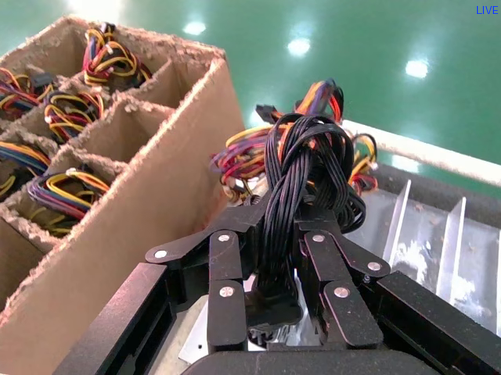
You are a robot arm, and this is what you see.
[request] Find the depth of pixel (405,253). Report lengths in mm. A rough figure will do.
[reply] About 462 millimetres.
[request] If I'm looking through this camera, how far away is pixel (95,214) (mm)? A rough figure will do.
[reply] About 304 millimetres.
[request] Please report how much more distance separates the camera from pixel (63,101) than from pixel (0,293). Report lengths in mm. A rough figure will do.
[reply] Pixel (63,101) is farther by 77 millimetres.
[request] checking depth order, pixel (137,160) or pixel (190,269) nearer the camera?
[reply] Pixel (190,269) is the nearer one.
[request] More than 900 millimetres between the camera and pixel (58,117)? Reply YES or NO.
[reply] NO
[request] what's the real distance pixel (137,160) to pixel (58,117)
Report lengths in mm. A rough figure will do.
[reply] Just about 126 millimetres.
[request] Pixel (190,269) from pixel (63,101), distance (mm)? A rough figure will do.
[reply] They're about 393 millimetres apart.
